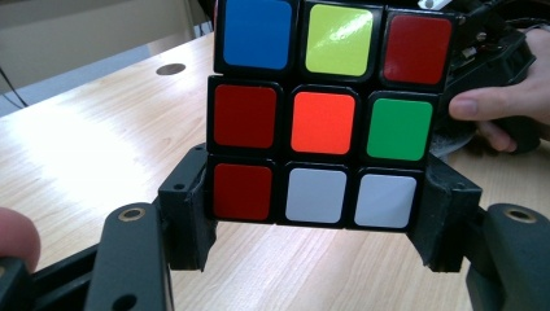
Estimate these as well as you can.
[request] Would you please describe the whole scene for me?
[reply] A scrambled puzzle cube is held between two black gripper jaws above a light wooden table. A hand is visible on the right near some dark equipment, and part of a finger shows at the left edge.
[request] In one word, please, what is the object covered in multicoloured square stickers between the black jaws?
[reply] Cube
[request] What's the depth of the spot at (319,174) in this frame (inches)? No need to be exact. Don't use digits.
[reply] three inches
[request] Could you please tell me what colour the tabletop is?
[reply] Light wood brown
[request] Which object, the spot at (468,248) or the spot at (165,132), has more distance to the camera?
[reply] the spot at (165,132)
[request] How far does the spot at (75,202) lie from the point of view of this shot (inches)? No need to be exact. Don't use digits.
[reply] ten inches
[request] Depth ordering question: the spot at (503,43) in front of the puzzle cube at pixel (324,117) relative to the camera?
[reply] nope
